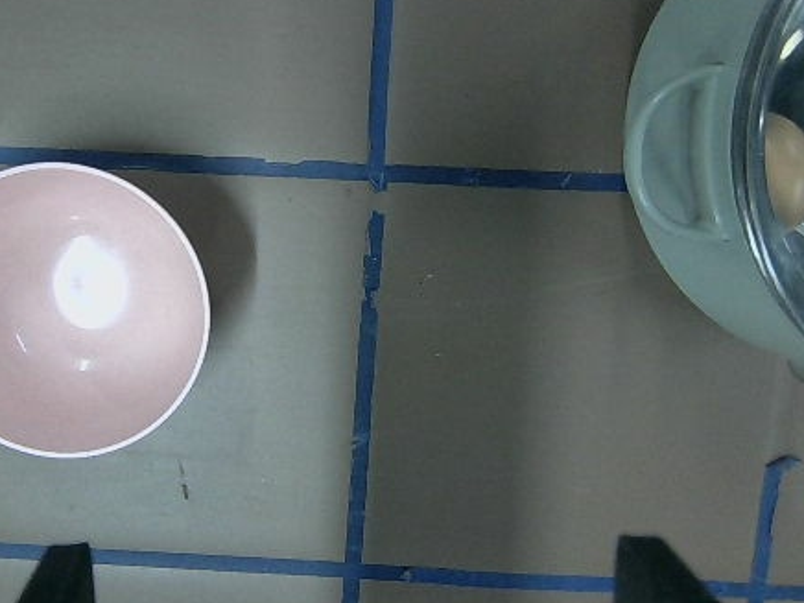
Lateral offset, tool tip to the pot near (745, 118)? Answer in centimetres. right 16.9
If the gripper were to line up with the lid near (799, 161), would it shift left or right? right
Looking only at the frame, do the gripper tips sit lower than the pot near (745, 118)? yes
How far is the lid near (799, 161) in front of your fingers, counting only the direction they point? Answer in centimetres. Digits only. 24.3
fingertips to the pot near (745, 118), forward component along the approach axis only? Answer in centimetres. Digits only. 18.9
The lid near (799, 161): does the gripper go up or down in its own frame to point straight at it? up
